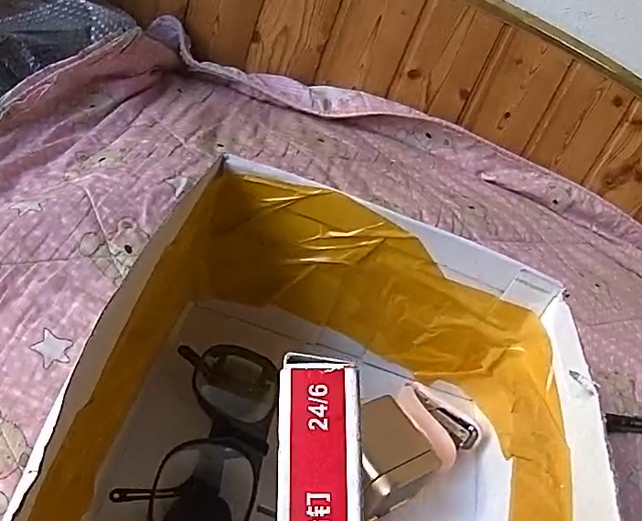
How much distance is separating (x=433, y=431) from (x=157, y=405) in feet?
0.55

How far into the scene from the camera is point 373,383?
1.229ft

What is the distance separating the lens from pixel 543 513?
0.809 feet

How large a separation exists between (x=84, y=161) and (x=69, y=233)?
4.78 inches

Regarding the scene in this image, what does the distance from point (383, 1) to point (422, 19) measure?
5.0 cm

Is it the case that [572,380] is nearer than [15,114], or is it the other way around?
[572,380]

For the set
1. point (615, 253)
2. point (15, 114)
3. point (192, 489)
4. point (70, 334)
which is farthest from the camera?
point (615, 253)

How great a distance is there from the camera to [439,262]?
336 mm

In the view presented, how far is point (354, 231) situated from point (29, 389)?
0.21 metres

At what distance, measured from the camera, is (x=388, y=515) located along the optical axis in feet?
0.98

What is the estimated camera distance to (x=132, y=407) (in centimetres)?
28.4

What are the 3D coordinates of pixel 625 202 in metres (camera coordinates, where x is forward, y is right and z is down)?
(0.681, 0.404, -0.099)

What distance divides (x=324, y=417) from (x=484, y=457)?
11.22 inches

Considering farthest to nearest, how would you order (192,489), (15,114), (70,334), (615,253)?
1. (615,253)
2. (15,114)
3. (70,334)
4. (192,489)

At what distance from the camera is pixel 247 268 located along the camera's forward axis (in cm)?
36.0

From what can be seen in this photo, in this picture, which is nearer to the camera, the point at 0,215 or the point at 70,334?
the point at 70,334

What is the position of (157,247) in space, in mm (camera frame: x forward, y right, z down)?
(254, -75, -8)

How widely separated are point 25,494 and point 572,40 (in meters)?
0.69

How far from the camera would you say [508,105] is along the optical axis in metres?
0.66

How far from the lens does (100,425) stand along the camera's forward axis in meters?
0.23

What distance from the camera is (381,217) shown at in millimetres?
323

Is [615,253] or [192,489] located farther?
[615,253]

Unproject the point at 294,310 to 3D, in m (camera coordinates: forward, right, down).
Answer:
(0.373, -0.018, 0.033)
